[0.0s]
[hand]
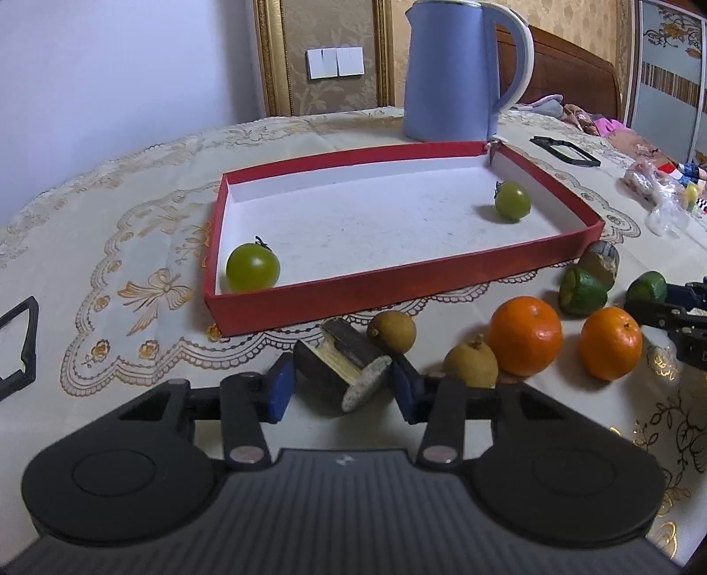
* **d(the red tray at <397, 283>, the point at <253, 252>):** 9.0 cm
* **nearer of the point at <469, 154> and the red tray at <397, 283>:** the red tray at <397, 283>
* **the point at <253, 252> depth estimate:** 19.8 cm
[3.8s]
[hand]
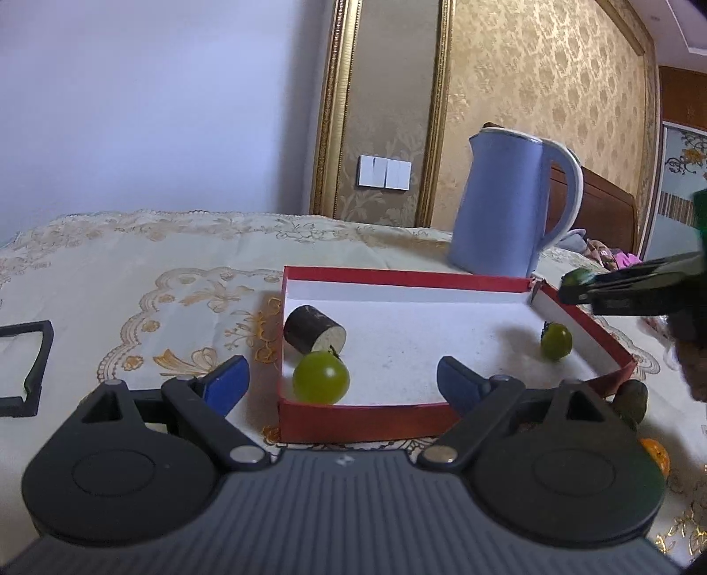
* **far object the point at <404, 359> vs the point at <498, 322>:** the point at <498, 322>
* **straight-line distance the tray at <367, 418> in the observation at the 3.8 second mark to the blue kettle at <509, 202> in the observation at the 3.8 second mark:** 39.6 cm
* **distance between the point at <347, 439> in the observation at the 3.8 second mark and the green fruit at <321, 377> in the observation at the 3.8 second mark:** 4.0 cm
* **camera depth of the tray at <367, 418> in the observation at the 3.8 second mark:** 16.2 cm
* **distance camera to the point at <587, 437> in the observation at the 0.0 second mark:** 5.4 cm
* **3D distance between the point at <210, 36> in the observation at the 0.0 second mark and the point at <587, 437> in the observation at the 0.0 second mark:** 102.6 cm
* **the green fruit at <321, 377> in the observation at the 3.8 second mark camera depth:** 18.4 cm
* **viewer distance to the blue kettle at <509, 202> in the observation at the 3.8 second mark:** 42.8 cm
